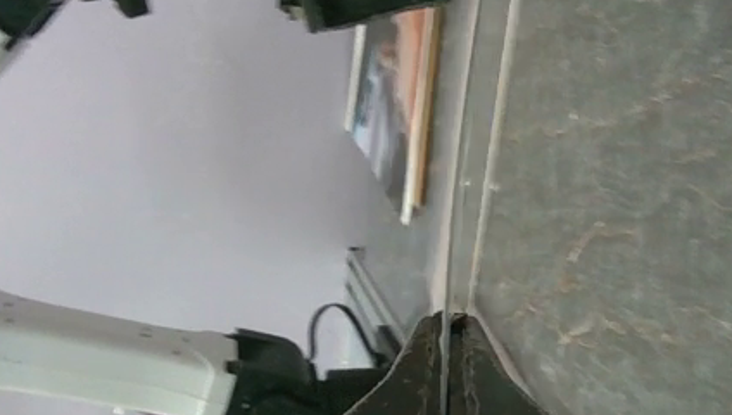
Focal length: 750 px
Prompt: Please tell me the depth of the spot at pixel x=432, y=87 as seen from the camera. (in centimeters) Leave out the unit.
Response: 56.9

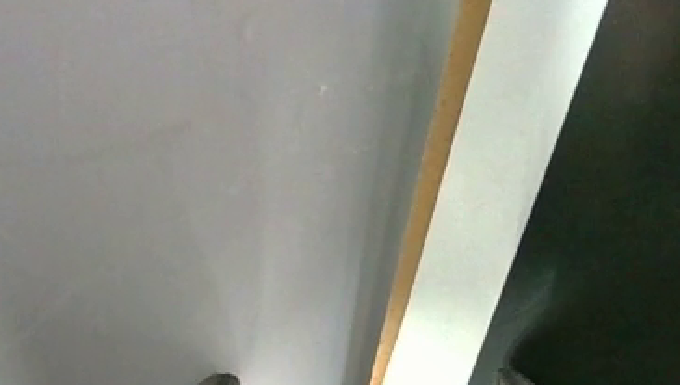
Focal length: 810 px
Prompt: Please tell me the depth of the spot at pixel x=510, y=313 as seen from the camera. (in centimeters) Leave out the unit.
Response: 14.1

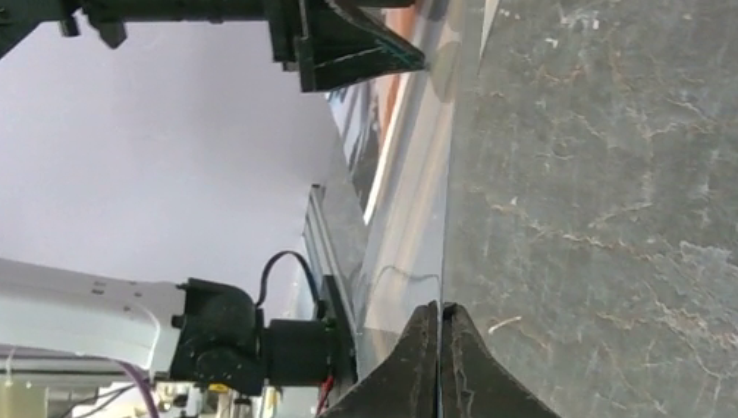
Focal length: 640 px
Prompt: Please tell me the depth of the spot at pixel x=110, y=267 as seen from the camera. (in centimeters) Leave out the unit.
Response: 87.2

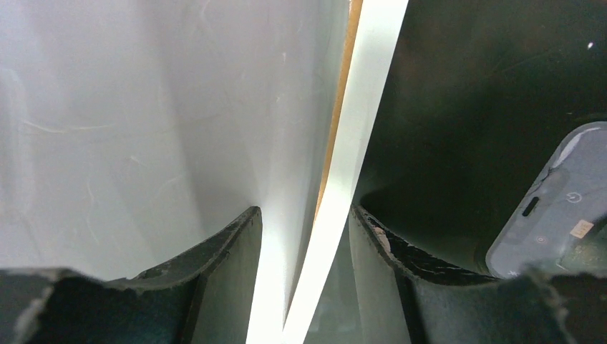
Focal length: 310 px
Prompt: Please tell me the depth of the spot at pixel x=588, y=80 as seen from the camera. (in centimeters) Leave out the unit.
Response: 8.4

